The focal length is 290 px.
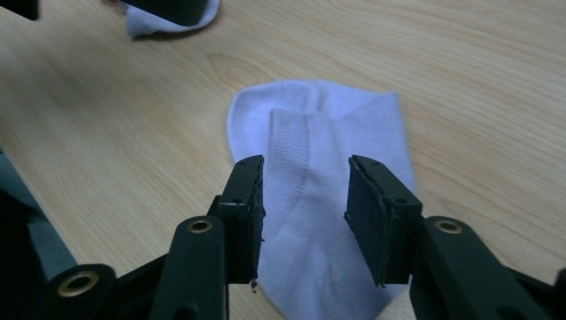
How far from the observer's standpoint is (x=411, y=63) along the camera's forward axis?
17.5cm

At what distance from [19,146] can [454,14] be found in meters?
0.289

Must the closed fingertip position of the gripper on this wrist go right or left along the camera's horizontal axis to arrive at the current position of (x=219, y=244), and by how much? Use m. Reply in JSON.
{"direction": "left", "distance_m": 0.022}

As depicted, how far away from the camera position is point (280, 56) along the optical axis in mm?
189

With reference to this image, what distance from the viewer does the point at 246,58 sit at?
0.192 meters

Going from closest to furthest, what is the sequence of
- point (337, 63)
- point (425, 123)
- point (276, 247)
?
1. point (276, 247)
2. point (425, 123)
3. point (337, 63)

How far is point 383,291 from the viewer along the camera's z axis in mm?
110

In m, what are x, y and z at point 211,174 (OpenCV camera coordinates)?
(-0.037, 0.007, 0.150)

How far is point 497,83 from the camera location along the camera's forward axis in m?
0.162

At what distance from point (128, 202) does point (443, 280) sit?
14.2cm

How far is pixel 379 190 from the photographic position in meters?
0.079

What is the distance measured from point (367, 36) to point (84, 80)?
193mm

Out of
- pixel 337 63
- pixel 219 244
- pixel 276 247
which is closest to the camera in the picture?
pixel 219 244

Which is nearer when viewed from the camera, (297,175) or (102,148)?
(297,175)

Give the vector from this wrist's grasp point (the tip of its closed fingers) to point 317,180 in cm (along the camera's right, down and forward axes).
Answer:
(0.7, 0.3, 2.1)

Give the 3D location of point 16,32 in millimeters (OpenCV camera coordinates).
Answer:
(-213, -102, 232)

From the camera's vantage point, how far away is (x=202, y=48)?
20.1 cm

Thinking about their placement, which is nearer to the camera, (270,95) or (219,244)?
(219,244)

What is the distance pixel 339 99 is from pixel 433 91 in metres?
0.054

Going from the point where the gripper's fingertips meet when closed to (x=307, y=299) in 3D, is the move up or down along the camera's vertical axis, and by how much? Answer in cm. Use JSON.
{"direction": "down", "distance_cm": 5.0}

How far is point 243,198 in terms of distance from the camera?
7.3cm

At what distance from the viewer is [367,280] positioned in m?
0.116

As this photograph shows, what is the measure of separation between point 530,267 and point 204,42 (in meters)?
0.218

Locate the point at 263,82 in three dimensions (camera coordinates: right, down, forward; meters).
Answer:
(-0.012, -0.048, 0.180)

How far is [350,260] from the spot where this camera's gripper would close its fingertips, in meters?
0.041

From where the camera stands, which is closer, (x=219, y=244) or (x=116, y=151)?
(x=219, y=244)

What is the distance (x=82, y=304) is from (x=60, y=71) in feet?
0.711
